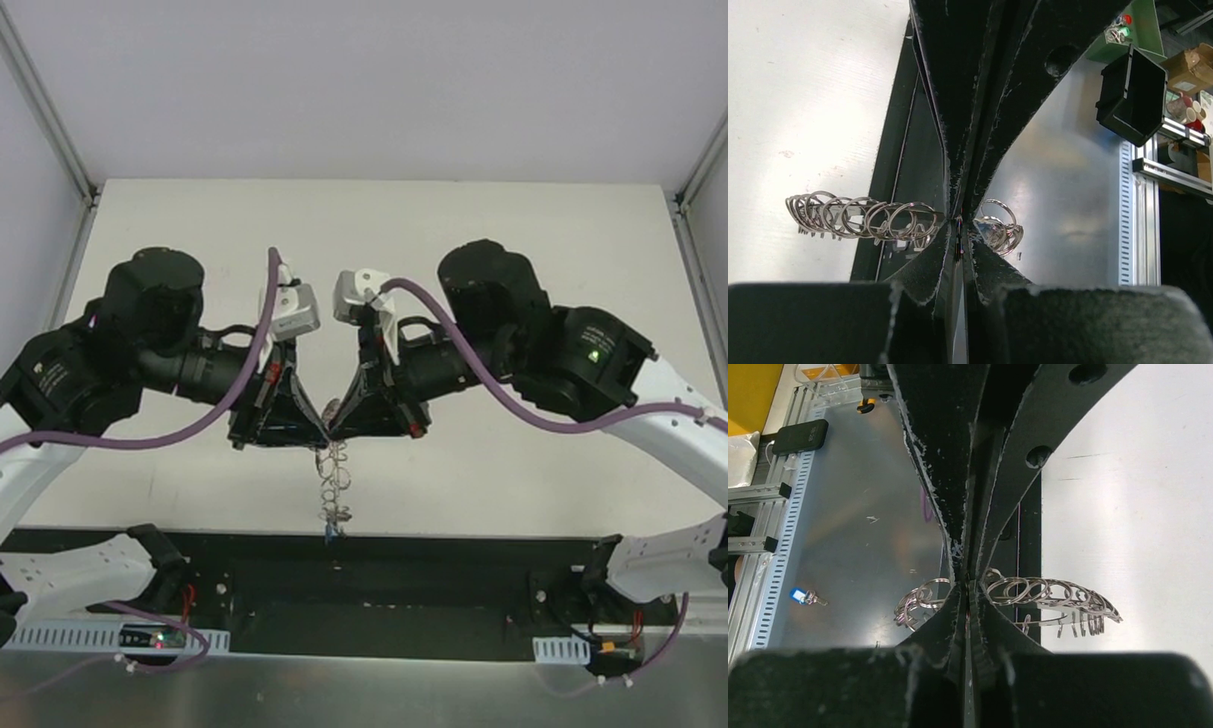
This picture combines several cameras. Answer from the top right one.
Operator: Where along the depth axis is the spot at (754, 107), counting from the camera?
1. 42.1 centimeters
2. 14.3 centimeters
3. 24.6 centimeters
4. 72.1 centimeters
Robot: 1. 42.1 centimeters
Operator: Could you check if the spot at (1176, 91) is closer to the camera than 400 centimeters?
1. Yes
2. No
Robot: 1. Yes
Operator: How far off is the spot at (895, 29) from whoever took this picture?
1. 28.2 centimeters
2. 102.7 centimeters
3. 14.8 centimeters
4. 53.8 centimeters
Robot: 4. 53.8 centimeters
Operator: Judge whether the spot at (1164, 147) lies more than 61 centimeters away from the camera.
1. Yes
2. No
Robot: 1. Yes
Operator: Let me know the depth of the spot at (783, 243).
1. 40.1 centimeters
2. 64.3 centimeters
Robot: 1. 40.1 centimeters
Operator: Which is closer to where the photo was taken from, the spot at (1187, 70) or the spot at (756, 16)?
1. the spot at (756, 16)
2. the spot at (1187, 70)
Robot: 1. the spot at (756, 16)
